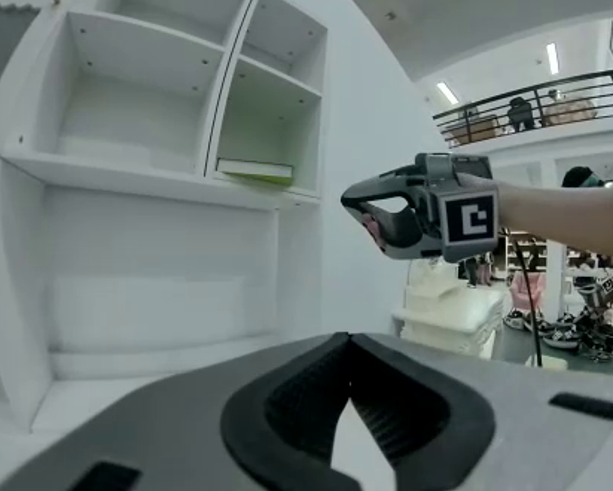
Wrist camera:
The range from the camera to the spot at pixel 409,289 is 1199 millimetres.
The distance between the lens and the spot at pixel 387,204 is 1088 millimetres.
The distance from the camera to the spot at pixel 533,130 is 1777 millimetres.
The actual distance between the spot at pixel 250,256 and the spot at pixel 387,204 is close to 734 millimetres.
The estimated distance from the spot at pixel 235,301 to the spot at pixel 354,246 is 534 millimetres.
